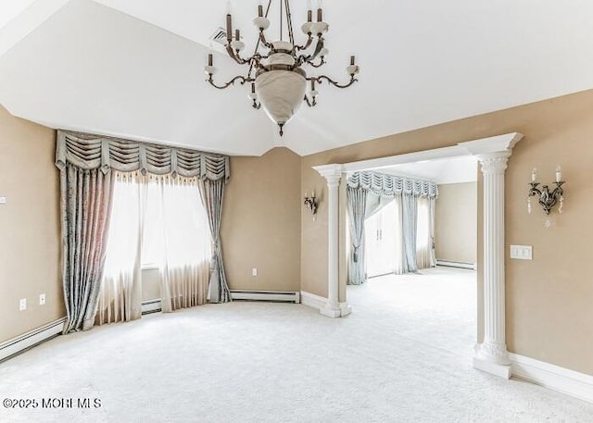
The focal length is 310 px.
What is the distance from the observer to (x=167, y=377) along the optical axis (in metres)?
2.86

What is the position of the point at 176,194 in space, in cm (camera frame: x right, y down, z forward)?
(-193, -27, 492)

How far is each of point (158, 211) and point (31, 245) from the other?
5.21ft

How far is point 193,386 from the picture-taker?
107 inches

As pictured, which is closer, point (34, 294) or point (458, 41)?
point (458, 41)

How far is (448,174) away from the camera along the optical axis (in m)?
8.77

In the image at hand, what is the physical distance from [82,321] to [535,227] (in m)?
5.27

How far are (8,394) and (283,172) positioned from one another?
4185 mm

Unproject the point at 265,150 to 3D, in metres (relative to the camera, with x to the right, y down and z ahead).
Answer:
(-0.54, -1.06, 5.30)

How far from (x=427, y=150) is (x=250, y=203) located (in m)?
3.03

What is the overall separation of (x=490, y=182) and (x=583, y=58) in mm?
1145

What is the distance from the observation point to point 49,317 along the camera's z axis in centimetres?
371

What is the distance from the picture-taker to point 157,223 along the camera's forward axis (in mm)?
4758

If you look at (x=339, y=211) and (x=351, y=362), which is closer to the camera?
(x=351, y=362)

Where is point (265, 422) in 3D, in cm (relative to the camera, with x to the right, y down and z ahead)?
(-23, 155, 225)

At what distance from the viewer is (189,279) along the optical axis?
503 centimetres

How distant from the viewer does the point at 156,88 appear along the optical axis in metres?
3.54

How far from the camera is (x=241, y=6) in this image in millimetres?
2488

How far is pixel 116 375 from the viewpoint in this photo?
113 inches

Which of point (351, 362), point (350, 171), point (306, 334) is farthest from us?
point (350, 171)

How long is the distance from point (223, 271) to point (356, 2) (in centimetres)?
433

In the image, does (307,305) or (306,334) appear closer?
(306,334)

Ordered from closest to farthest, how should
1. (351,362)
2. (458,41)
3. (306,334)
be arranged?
(458,41), (351,362), (306,334)
